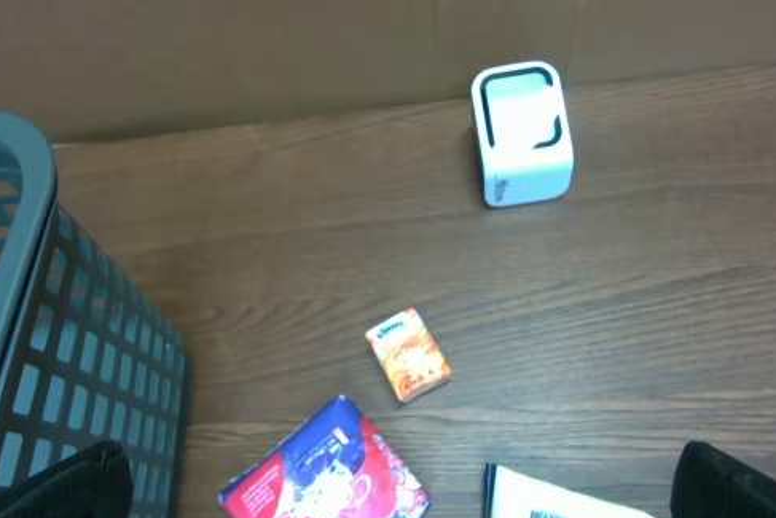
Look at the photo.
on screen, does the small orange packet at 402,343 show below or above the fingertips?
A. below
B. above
B
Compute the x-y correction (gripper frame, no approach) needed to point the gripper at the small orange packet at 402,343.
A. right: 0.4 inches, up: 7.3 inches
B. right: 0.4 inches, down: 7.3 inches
B
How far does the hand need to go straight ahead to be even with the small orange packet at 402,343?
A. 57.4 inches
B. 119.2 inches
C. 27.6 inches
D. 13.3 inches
D
